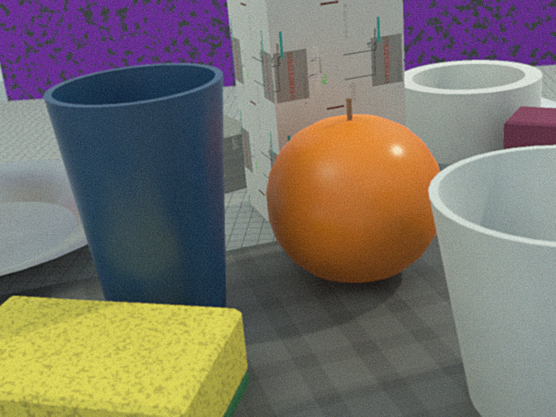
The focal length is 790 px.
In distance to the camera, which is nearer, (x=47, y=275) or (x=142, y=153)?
(x=142, y=153)

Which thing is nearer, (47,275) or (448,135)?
(47,275)

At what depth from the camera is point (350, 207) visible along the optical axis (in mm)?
340

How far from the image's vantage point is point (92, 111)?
0.287 m

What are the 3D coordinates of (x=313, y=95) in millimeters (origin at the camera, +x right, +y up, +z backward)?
(18, 58, -410)

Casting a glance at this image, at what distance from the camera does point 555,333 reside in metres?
0.239

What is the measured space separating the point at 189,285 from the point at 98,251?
39 millimetres

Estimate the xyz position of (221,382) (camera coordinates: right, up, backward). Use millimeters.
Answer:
(-20, -61, -279)

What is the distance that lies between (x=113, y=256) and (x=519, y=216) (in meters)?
0.159

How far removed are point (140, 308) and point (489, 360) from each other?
13.1cm

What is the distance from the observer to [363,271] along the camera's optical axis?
1.169 feet

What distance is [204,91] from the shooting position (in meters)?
0.299

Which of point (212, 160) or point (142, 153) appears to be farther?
point (212, 160)

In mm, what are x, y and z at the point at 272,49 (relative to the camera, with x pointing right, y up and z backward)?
(-3, 79, -395)

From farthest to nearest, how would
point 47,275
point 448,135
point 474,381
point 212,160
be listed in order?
point 448,135 → point 47,275 → point 212,160 → point 474,381

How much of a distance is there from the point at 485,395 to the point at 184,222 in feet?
0.421

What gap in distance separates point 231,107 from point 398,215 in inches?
15.81

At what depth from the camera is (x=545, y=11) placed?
0.803 meters

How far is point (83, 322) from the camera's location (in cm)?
30.1

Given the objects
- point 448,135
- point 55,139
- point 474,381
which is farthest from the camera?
point 55,139

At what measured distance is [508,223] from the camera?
1.001 ft

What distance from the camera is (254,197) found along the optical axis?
1.570ft

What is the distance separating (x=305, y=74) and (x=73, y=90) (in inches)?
4.92
